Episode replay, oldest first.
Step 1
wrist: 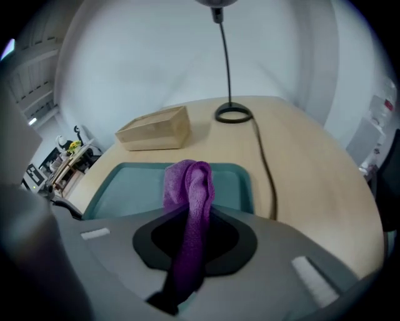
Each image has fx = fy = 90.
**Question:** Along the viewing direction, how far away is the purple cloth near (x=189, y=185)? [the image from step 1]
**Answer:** 10.0 cm.

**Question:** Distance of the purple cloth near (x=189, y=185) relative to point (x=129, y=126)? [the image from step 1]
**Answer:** 33.3 cm.

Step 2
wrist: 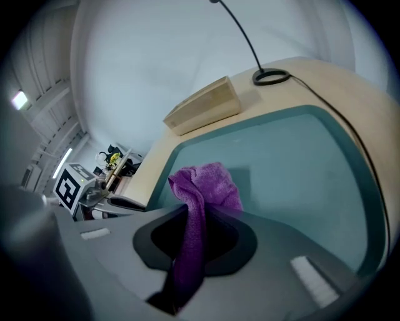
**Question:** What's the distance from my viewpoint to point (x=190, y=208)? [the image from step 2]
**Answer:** 9.1 cm.

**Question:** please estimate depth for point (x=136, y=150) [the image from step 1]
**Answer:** 27.6 cm.

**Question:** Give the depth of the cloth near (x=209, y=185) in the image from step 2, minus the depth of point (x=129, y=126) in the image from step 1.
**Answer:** -18.0 cm.

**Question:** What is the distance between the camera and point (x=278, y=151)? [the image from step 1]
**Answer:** 17.2 cm.

